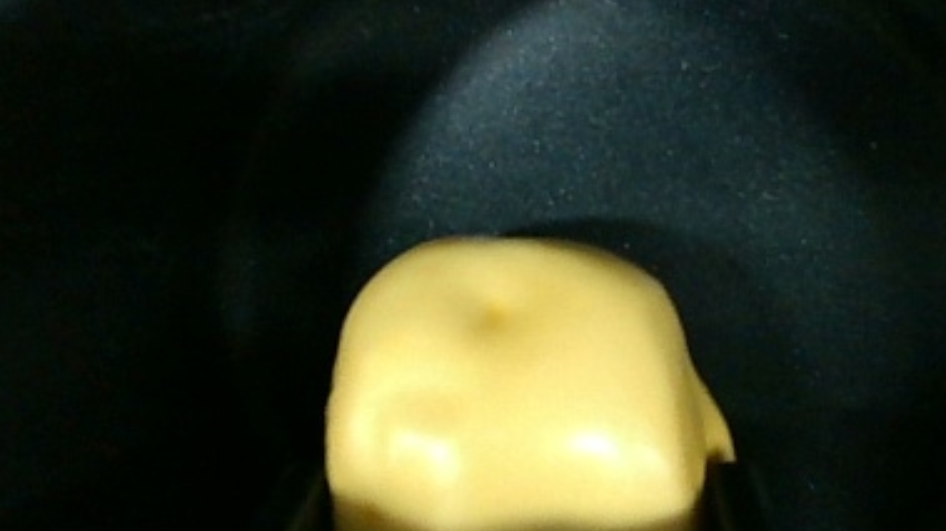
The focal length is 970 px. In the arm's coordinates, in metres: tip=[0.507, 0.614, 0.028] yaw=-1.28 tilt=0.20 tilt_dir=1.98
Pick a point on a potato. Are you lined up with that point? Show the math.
Potato: pixel (515, 472)
Where the gripper would land: (521, 504)
Gap right in the image ≈ 0.005 m
Gap up in the image ≈ 0.018 m
Image right, in the arm's axes = (cos(yaw), sin(yaw)) = (cos(-1.28), sin(-1.28)) = (0.287, -0.958)
Image up, in the arm's axes = (-sin(yaw), cos(yaw)) = (0.958, 0.287)
Move = gap right × image right + gap up × image up = 0.005 × (0.287, -0.958) + 0.018 × (0.958, 0.287) = (0.019, 0.000) m
Target = tip + move = (0.507, 0.614) + (0.019, 0.000) = (0.526, 0.614) m
Distance to move = √(0.019² + 0.000²) = 0.019 m
Lined up (within 0.02 m)? 0.019 < 0.02, so yes
